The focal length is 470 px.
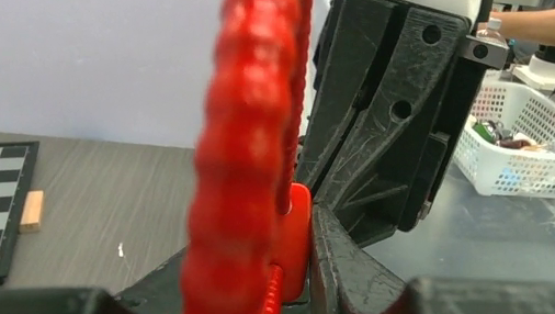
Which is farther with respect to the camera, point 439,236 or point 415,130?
point 439,236

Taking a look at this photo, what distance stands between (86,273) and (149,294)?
1.757 ft

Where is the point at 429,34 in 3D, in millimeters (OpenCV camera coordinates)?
(61, -49, 188)

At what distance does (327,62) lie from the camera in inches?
7.81

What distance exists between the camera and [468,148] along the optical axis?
31.65 inches

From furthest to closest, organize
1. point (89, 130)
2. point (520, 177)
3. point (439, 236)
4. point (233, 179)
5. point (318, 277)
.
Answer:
point (89, 130)
point (520, 177)
point (439, 236)
point (318, 277)
point (233, 179)

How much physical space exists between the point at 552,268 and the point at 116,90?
29.21 inches

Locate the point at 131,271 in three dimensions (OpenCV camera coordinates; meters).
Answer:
(-0.175, 0.137, 0.569)

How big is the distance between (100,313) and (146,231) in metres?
0.62

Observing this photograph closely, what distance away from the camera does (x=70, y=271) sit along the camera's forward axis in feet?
1.83

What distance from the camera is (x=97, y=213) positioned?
2.166 ft

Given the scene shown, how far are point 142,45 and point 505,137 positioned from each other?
0.73 m

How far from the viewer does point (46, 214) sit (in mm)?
645

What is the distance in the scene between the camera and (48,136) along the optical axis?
34.28 inches

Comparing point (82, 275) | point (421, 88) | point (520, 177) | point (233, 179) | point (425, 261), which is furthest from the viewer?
point (520, 177)

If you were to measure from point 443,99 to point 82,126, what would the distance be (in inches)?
30.93

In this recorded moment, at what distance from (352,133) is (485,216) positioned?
644mm

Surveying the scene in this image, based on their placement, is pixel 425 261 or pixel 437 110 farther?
pixel 425 261

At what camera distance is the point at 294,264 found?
4.92 inches

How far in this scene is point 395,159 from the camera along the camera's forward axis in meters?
0.21

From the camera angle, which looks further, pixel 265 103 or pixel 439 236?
pixel 439 236

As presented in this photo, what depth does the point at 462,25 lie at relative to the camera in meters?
0.18

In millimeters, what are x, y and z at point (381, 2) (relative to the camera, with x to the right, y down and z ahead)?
(43, -63, 194)
